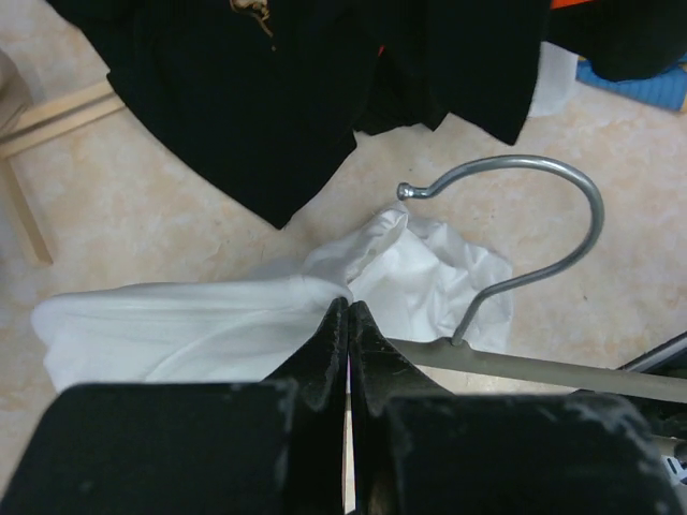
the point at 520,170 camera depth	498 mm
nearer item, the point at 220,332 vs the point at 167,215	the point at 220,332
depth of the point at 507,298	439 mm
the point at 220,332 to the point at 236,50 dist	330 mm
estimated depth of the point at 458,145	497 mm
